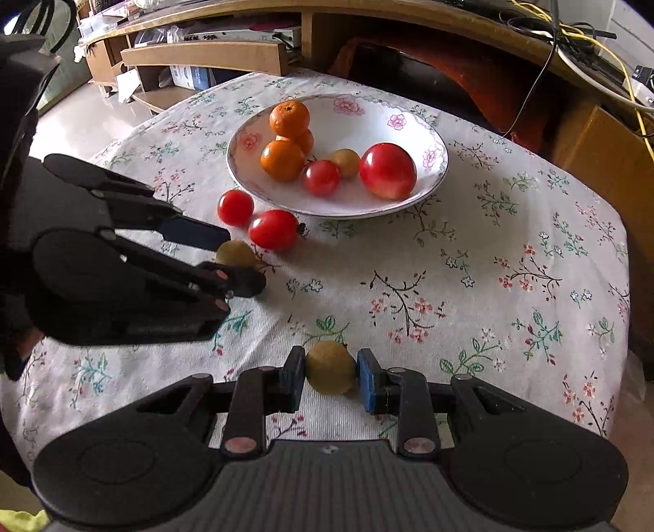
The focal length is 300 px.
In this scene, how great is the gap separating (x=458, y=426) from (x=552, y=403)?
123mm

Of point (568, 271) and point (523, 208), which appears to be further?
point (523, 208)

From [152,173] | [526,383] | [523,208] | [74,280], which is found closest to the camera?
[74,280]

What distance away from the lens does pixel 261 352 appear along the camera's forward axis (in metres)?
0.170

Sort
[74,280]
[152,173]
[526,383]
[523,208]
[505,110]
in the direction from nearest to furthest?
[74,280] → [526,383] → [523,208] → [152,173] → [505,110]

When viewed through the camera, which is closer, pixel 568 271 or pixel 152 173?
pixel 568 271

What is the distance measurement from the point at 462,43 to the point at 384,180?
1.191 feet

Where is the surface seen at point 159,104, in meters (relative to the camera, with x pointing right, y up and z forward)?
(-0.467, 0.491, 0.630)

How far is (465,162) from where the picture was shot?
0.259 m

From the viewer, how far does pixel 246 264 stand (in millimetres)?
179

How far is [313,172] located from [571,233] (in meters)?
0.234

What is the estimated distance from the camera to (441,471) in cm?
4.9

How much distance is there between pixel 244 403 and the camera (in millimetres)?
74

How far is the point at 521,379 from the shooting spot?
152mm

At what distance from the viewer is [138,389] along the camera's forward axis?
154 millimetres

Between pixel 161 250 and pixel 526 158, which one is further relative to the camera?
pixel 526 158

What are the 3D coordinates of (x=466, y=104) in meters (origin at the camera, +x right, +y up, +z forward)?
(0.194, 0.256, 0.346)

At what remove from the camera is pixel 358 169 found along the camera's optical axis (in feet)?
0.726

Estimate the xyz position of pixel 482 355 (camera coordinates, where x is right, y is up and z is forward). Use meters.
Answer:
(0.091, -0.042, 0.163)

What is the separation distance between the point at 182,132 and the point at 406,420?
1.146 ft

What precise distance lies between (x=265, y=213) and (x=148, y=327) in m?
0.120

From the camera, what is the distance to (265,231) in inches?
7.50

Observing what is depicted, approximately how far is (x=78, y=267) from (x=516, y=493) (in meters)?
0.132
